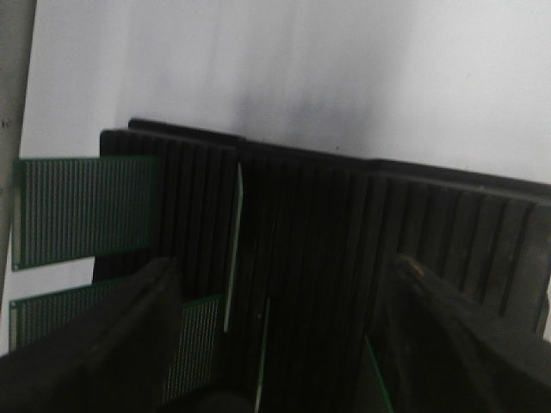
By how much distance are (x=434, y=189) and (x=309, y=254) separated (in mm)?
70

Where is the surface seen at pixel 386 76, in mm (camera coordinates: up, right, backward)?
(62, 62, -238)

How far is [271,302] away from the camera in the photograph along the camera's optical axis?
23.5 cm

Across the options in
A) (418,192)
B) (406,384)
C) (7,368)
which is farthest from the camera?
(418,192)

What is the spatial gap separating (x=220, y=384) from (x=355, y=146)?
0.534ft

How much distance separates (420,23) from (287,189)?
116mm

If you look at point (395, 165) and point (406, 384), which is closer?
point (406, 384)

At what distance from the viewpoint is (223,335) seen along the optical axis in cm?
25.1

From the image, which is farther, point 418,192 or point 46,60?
point 46,60

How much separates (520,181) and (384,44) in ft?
0.333

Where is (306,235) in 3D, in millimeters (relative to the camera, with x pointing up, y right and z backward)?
(-26, 16, -224)

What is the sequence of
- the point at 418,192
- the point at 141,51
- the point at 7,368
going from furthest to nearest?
the point at 141,51
the point at 418,192
the point at 7,368

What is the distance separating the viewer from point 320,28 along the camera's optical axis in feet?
0.825

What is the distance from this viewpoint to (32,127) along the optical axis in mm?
341

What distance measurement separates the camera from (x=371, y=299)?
21.3cm

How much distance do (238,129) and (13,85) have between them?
0.194m

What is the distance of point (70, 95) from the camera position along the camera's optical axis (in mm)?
325

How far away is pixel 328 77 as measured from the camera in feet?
0.820

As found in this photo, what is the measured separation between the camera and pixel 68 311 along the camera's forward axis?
238 mm

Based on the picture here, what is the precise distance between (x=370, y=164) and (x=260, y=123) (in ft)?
0.248

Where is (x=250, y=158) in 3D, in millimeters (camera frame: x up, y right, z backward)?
(16, -14, -233)

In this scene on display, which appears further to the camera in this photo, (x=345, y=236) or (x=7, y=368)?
(x=345, y=236)

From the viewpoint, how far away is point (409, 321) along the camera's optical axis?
0.099 m
